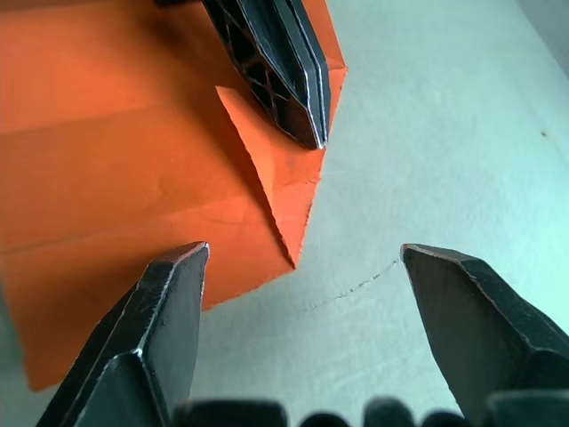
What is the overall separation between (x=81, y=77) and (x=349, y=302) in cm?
12.4

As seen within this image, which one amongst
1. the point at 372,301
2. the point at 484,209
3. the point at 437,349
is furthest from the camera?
the point at 484,209

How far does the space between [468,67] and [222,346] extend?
0.683ft

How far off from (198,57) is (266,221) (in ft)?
0.234

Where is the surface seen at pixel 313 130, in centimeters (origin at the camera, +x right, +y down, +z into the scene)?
(1.1, -3.0, 13.0)

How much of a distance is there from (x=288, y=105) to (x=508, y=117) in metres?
0.149

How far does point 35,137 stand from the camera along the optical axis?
10.8 centimetres

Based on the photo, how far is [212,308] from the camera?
0.362 feet

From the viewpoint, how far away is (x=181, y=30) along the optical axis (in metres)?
0.139

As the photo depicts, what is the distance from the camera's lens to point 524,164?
0.620 feet

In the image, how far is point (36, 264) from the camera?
0.314ft

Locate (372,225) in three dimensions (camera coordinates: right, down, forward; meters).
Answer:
(0.036, 0.006, 0.143)

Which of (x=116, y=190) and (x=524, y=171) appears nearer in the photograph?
(x=116, y=190)

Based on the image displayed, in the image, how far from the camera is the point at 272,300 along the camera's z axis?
118mm

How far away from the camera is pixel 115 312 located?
0.216ft

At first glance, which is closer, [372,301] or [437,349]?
[437,349]

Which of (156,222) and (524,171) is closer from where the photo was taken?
(156,222)

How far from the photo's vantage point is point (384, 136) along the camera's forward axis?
165 millimetres

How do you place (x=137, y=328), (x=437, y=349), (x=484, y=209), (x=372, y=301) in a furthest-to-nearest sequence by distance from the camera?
(x=484, y=209), (x=372, y=301), (x=437, y=349), (x=137, y=328)

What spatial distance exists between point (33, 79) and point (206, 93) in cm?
5.7

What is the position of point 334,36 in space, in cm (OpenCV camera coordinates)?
(2.5, -8.7, 17.1)

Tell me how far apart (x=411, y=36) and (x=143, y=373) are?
0.216 meters

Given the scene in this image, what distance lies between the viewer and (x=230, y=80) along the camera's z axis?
5.44 inches
